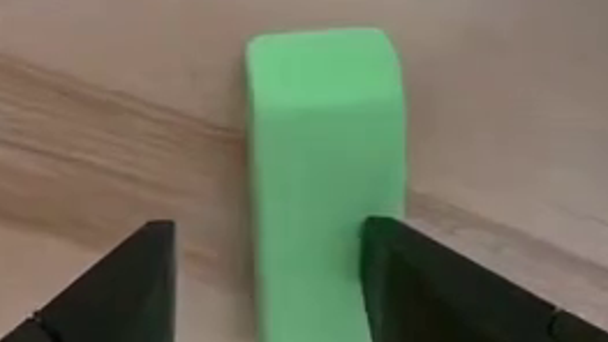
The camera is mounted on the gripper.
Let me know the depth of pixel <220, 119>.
Roughly 11.3 cm.
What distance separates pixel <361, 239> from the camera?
Roughly 10.9 cm.
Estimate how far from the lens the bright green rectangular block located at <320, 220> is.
Roughly 10.9 cm.
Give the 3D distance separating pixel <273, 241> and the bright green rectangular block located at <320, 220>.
Roughly 0.7 cm.
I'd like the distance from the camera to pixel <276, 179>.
Roughly 10.6 cm.
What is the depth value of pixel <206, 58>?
Roughly 10.9 cm.
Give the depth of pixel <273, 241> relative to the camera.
Roughly 10.9 cm.
